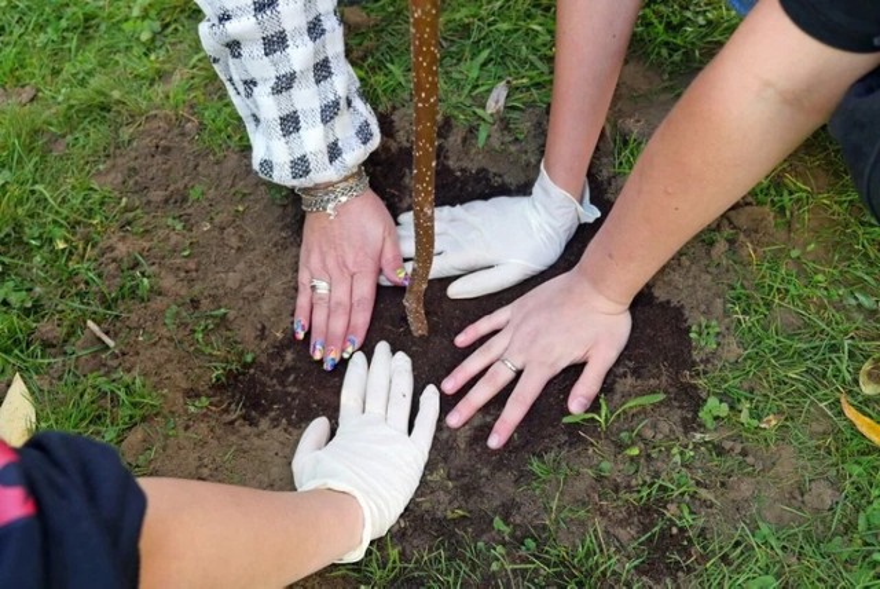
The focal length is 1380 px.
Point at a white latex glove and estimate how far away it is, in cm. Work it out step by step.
Pixel: (371, 443)
Edges: (341, 562), (388, 347)
Apparent size = sqrt((388 - 341)**2 + (562 - 347)**2) = 220 px
Actual size ~ 20.0 cm
Depth = focal length * actual size / apparent size = 1380 * 20.0 / 220 = 125.5 cm
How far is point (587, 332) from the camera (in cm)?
128.4
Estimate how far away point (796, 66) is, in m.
1.015
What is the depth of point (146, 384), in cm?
133.0
